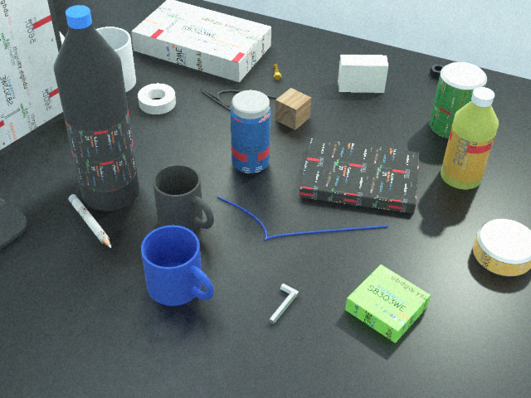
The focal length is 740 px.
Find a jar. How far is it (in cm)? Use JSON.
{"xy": [250, 131], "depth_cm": 110.3}
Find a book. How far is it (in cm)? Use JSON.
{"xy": [361, 175], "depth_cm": 114.3}
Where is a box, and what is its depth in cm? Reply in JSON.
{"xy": [362, 73], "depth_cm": 129.8}
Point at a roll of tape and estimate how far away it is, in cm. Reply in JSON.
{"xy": [158, 104], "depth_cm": 126.4}
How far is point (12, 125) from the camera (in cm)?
106.6
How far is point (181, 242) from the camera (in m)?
1.00
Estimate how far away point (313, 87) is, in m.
1.34
